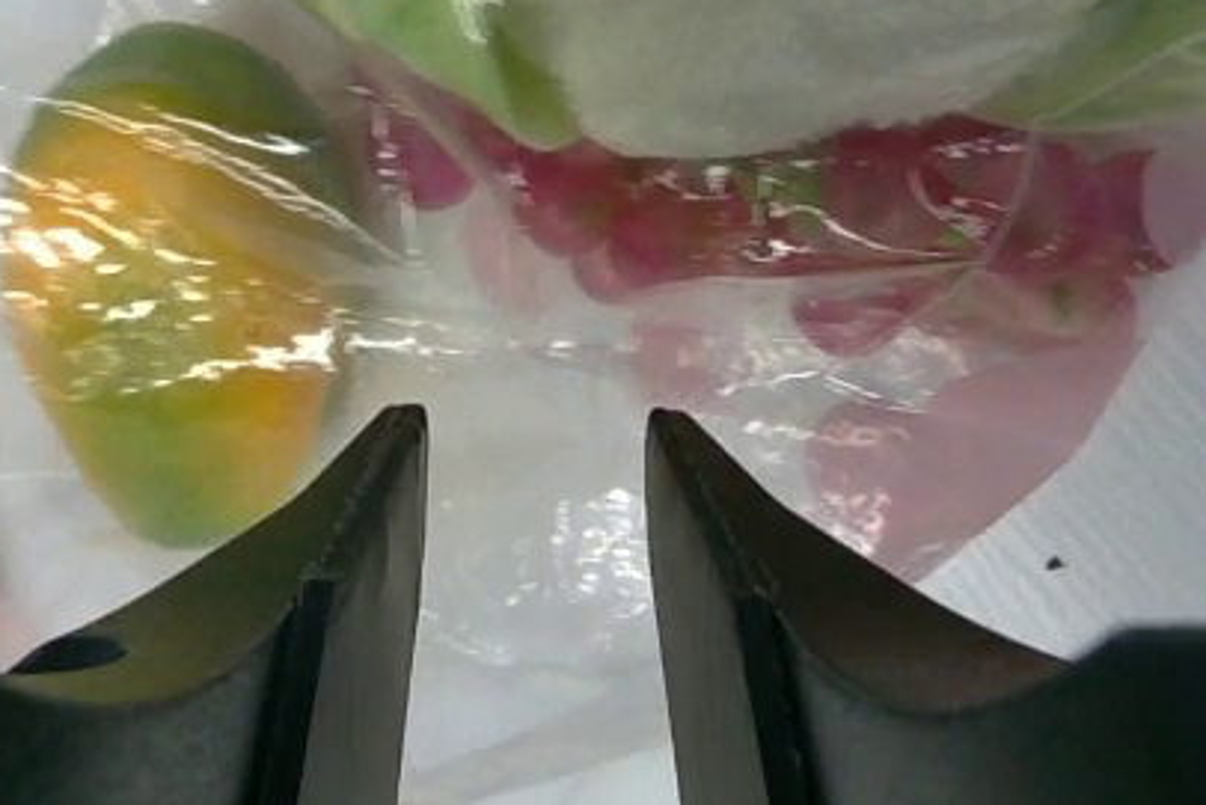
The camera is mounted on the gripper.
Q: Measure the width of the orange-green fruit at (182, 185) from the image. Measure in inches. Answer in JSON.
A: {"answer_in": 2.3}
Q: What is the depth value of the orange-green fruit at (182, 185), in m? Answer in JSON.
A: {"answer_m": 0.197}
